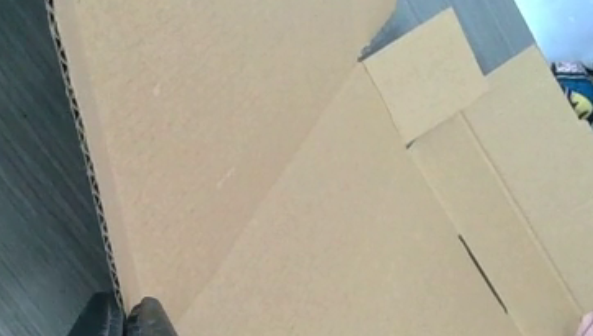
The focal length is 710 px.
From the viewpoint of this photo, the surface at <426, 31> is 16 inches away.
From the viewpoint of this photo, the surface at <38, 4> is 11 inches away.
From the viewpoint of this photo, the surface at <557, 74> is 24 inches away.
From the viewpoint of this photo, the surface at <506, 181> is 17 inches away.
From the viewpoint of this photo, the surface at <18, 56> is 10 inches away.
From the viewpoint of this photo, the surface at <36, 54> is 10 inches away.
